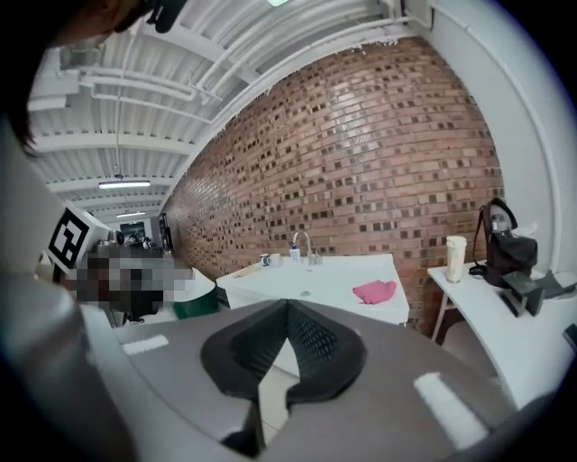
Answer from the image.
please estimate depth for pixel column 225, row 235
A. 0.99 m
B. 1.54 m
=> B.
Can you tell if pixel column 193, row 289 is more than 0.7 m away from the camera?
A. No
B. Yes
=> B.
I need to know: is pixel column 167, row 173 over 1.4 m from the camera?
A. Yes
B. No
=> A.
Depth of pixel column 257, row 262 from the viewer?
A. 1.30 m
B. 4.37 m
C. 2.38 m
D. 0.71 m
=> A.
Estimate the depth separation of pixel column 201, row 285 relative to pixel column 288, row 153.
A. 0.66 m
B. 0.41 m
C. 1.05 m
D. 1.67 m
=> B.
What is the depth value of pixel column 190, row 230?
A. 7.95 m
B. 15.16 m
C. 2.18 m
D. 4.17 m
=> C.
